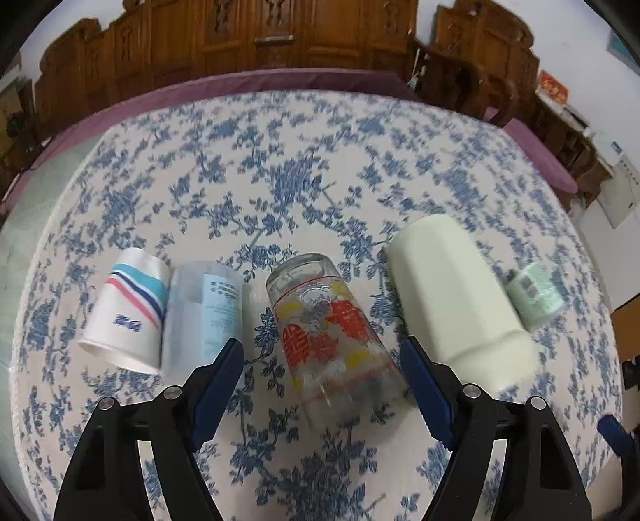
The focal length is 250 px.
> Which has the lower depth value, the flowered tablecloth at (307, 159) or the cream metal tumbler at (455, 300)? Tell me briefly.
The cream metal tumbler.
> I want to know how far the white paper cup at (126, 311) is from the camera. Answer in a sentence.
It's roughly 13.3 centimetres from the lens.
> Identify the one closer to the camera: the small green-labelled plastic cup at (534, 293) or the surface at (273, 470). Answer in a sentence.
That would be the surface at (273, 470).
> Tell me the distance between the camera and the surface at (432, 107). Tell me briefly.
Looks like 45.9 centimetres.
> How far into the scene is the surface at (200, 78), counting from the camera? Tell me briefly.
Depth: 77.8 centimetres.
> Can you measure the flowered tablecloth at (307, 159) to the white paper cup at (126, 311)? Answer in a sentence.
I get 26.0 centimetres.
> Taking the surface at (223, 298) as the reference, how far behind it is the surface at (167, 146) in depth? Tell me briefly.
Close to 16.1 centimetres.
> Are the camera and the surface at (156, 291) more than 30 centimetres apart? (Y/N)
N.
